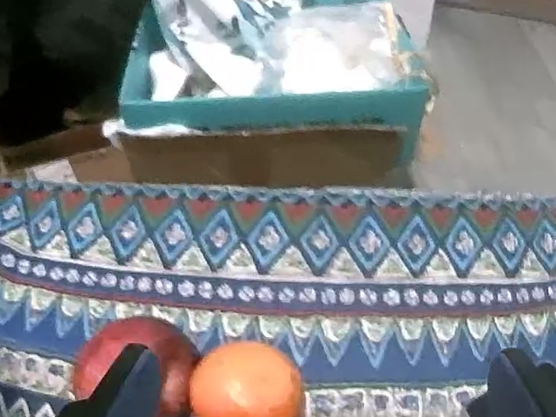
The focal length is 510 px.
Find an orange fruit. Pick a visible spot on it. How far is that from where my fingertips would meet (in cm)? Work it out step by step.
Where the fingertips would meet: at (327, 362), depth ≈ 12.9 cm
Orange fruit: at (246, 394), depth ≈ 25.4 cm
Ahead = object depth - fingertip depth = 25.4 - 12.9 = 12.5 cm
Right of the fingertips ≈ -4.1 cm
Down from the fingertips ≈ 5.3 cm
Total distance = √(ahead² + right² + down²) = √(12.5² + (-4.1)² + 5.3²) = 14.2 cm
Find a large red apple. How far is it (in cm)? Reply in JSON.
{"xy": [173, 349], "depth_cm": 26.5}
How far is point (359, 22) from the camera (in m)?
0.517
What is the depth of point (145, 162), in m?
0.567
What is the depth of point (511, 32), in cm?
147.3
